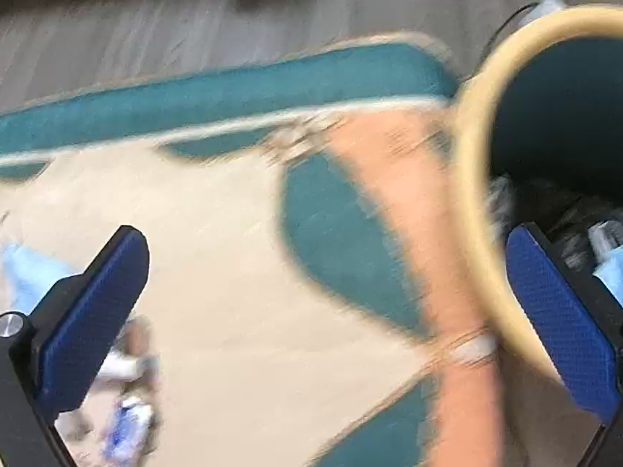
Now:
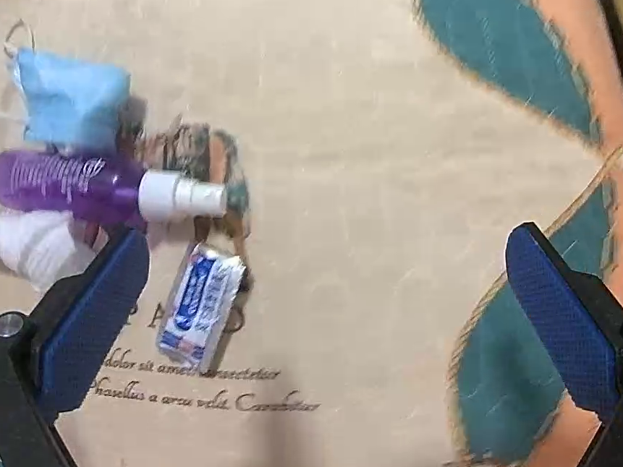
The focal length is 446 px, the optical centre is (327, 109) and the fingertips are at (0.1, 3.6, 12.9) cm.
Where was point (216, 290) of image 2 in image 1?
[136, 425]
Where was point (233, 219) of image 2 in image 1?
[147, 380]
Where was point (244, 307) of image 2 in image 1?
[156, 438]
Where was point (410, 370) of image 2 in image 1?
out of view
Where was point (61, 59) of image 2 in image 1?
[34, 252]
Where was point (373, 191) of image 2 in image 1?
[240, 371]
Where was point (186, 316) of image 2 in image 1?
[118, 439]
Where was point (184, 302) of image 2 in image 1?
[117, 430]
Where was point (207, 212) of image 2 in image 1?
[128, 375]
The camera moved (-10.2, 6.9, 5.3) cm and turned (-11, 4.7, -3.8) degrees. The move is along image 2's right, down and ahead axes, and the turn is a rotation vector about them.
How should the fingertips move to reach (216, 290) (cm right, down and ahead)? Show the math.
In image 1: (136, 425)
Lens distortion: too large to triangulate
Depth by eye: about 17.5 cm
Right of the camera: about -4.7 cm
Down from the camera: about 7.8 cm
Offset = (right, down, depth) - fingertips = (-4.7, 7.8, 17.5) - (0.1, 3.6, 12.9) = (-4.8, 4.2, 4.6) cm
Would the fingertips close on that exact spot? no
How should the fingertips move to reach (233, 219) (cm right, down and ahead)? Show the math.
In image 1: (147, 380)
Lens distortion: too large to triangulate
Depth by eye: about 19.6 cm
Right of the camera: about -4.3 cm
Down from the camera: about 5.0 cm
Offset = (right, down, depth) - fingertips = (-4.3, 5.0, 19.6) - (0.1, 3.6, 12.9) = (-4.4, 1.4, 6.7) cm
Would the fingertips close on that exact spot? no
